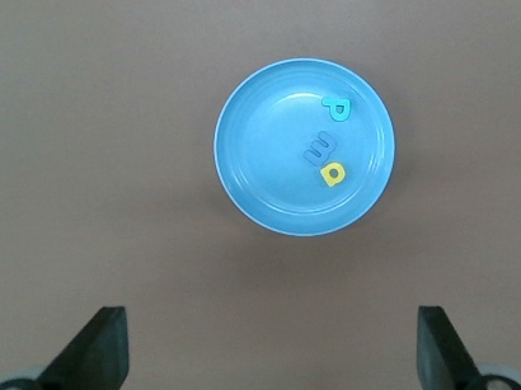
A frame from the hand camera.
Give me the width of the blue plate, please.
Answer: 0.196 m.
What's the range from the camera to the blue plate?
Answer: 0.557 m.
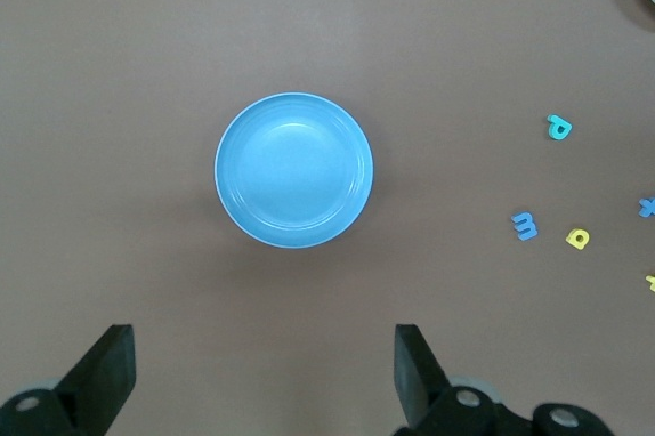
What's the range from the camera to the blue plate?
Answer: 0.570 m.
